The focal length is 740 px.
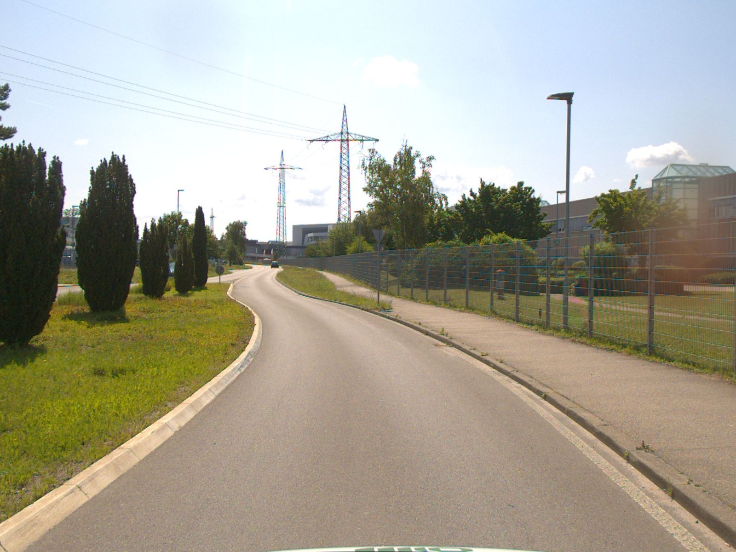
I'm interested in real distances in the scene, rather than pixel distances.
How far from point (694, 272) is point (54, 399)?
8767mm

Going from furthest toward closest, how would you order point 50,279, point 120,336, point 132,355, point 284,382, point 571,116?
point 571,116, point 120,336, point 50,279, point 132,355, point 284,382

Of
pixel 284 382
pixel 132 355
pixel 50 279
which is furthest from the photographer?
pixel 50 279

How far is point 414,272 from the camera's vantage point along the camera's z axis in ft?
105

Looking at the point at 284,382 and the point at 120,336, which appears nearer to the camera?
the point at 284,382

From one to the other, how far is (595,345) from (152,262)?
1699cm

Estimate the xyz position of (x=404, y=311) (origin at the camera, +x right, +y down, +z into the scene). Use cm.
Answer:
(121, 112, 2461)

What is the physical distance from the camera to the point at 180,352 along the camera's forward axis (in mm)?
12326

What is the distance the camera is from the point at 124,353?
478 inches

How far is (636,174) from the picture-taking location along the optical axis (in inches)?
1475

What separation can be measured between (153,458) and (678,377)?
280 inches

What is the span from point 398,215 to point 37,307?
124 ft

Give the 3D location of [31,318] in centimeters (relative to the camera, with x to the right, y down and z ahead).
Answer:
(-545, 65, 1211)

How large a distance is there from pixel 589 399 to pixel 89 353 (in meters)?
7.96

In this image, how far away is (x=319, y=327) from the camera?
19.5 metres

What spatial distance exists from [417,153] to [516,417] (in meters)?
43.3

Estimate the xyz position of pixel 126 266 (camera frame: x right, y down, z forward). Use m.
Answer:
(-6.16, -0.24, 19.02)

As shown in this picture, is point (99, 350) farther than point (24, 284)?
Yes

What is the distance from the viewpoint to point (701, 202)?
2953 inches

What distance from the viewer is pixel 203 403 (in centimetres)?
820

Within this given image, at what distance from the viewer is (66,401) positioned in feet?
24.1

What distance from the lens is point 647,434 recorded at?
6684 mm

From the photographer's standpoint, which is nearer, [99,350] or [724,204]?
[99,350]
